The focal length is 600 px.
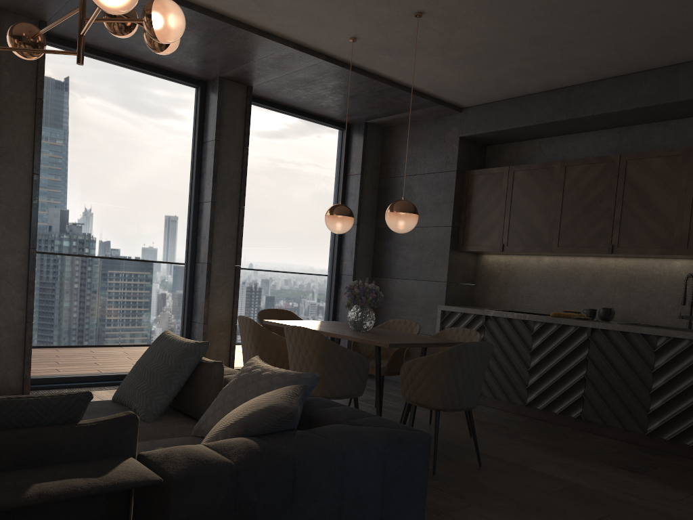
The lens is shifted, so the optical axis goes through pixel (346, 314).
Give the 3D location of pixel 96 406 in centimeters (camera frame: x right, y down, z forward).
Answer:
(-132, 49, 316)

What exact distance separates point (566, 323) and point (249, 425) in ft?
12.9

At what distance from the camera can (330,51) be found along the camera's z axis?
5038mm

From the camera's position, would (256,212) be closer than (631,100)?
No

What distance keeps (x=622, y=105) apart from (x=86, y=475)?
5.10 meters

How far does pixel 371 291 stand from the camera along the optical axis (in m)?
4.49

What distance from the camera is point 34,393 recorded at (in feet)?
16.5

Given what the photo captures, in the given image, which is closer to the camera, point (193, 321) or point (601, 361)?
point (601, 361)

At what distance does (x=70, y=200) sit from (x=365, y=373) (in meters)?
3.22

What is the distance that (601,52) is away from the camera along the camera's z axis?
464 centimetres

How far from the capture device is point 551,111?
5556 mm

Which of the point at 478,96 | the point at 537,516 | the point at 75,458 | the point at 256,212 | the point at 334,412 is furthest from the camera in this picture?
the point at 256,212

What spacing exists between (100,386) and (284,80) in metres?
3.36

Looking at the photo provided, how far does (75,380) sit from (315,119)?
381 cm

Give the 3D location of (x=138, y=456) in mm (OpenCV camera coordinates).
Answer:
(-640, 436, 1839)

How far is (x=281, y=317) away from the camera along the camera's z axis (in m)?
5.49

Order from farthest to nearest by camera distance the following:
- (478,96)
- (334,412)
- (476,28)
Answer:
(478,96)
(476,28)
(334,412)

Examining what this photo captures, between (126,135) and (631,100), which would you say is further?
(126,135)

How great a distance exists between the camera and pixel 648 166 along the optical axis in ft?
16.5

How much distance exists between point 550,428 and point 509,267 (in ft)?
6.41

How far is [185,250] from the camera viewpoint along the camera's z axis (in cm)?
603

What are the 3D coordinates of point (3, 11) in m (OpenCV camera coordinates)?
(-2.63, -2.33, 4.59)

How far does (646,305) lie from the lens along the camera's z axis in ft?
17.6
